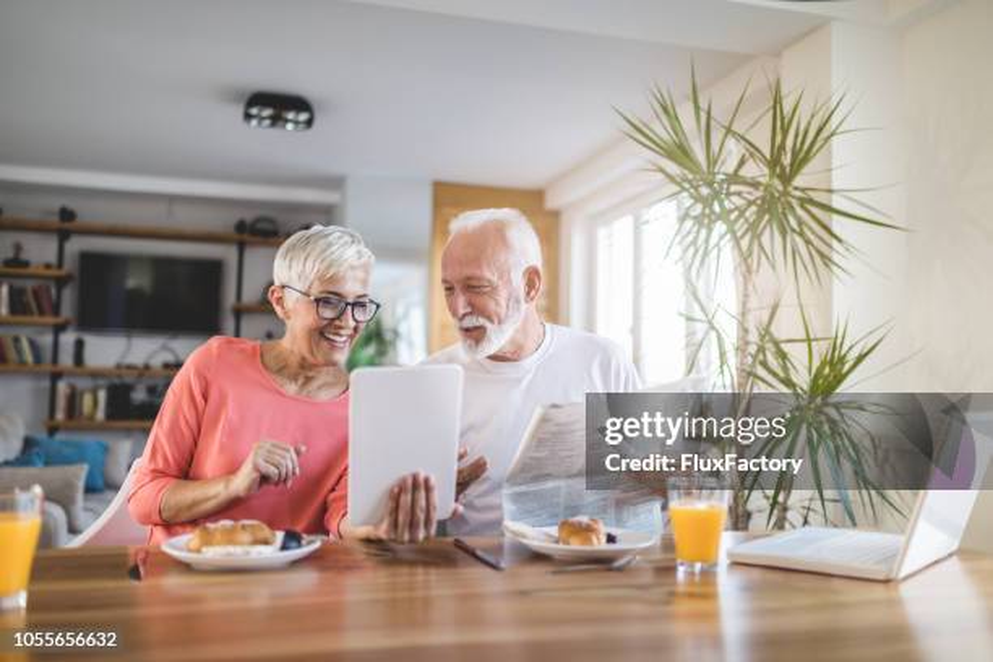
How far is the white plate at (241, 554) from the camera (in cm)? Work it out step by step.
Edges: (161, 549), (317, 550)
Real size ≈ 21.6 cm
Size in the image = sqrt((317 - 161)^2 + (550 - 549)^2) = 156 px
Focal length ≈ 840 px
Distance = focal length * real size / size in the image = 840 * 21.6 / 156 = 116.3 cm
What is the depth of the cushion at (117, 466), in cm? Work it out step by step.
Edges: (120, 438), (117, 488)
Real size ≈ 32.7 cm
Size in the image = sqrt((120 - 117)^2 + (488 - 438)^2) = 50 px
Distance = focal length * real size / size in the image = 840 * 32.7 / 50 = 549.4 cm
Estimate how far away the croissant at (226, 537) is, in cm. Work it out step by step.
Edges: (189, 538), (276, 532)
Real size ≈ 12.6 cm
Size in the image = sqrt((276 - 189)^2 + (538 - 532)^2) = 87 px
Distance = focal length * real size / size in the image = 840 * 12.6 / 87 = 121.7 cm
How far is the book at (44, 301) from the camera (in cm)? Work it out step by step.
Edges: (40, 282), (44, 315)
Real size ≈ 25.9 cm
Size in the image = sqrt((44 - 40)^2 + (315 - 282)^2) = 33 px
Distance = focal length * real size / size in the image = 840 * 25.9 / 33 = 659.3 cm
